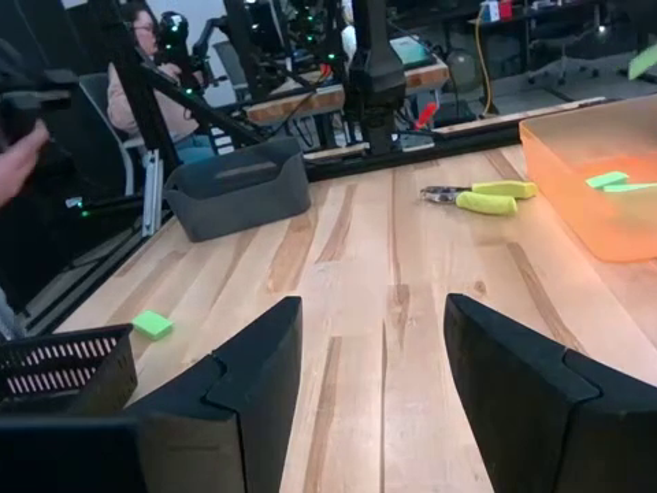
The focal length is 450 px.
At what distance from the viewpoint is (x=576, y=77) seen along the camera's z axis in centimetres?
425.4

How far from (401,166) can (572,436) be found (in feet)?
2.229

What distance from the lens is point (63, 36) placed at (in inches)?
130.79

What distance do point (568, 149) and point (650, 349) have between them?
350 mm

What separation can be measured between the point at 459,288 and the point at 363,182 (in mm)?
334

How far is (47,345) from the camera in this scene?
0.370 m

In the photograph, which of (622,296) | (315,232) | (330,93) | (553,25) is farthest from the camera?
(553,25)

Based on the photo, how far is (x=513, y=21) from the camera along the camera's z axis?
4.185 meters

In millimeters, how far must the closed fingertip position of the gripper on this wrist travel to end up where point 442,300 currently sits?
280

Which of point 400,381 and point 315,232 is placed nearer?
point 400,381

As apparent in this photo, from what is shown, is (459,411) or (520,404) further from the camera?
(459,411)

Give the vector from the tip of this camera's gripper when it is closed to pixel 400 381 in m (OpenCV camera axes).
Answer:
(0.036, 0.074, 0.198)

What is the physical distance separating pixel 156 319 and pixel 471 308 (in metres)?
0.399

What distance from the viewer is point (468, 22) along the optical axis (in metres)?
4.256

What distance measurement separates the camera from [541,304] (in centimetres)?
34.0

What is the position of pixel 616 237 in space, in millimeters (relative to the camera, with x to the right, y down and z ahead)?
(232, -7, 351)

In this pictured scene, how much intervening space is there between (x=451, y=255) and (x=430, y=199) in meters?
0.151

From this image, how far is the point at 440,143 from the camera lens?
0.720 m

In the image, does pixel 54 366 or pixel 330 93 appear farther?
pixel 330 93

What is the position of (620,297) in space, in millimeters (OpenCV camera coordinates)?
(218, 38, 325)

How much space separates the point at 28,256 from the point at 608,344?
3.308m

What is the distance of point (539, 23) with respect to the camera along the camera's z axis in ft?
13.775

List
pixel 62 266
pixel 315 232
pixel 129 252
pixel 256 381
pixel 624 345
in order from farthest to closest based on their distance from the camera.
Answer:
1. pixel 62 266
2. pixel 129 252
3. pixel 315 232
4. pixel 624 345
5. pixel 256 381

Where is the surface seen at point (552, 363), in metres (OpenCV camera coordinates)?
(0.036, 0.019, 0.071)

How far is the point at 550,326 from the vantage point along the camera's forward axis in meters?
0.317

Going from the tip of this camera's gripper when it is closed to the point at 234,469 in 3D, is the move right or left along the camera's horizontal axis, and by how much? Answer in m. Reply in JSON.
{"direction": "left", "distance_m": 0.026}

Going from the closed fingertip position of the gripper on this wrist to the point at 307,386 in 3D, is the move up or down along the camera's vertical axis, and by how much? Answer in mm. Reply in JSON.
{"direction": "down", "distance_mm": 83}
